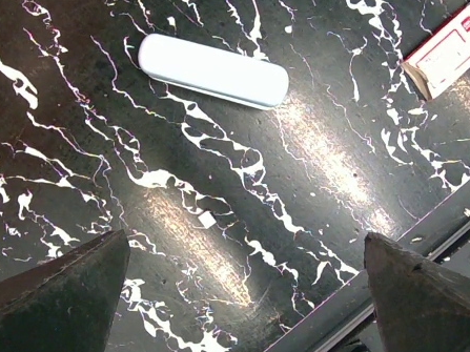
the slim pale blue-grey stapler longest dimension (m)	0.104
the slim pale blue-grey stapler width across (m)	0.032
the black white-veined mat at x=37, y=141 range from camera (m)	0.314
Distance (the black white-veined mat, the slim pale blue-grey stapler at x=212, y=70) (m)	0.151
